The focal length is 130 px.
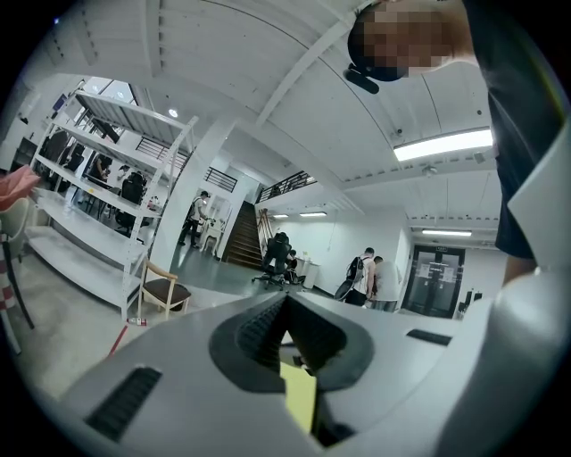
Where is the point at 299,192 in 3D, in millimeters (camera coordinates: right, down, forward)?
(370, -1006, 3653)

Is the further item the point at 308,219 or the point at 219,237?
the point at 308,219

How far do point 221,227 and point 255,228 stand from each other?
0.987 metres

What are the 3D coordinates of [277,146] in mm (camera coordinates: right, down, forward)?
(-136, -1239, 1853)

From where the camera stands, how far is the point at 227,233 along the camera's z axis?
3289mm

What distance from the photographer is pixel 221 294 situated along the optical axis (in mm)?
1592

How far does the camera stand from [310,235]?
431.3 centimetres

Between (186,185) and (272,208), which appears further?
(272,208)

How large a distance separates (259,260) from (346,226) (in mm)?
2610

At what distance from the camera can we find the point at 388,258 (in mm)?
2395

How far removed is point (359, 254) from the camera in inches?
115.55

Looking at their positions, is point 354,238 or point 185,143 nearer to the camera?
point 185,143

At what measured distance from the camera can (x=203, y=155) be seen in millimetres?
1354

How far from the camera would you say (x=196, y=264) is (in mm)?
2178

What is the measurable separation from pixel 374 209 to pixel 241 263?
3.711 m

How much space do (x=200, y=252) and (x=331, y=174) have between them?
352.7 cm

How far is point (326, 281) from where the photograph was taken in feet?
10.992
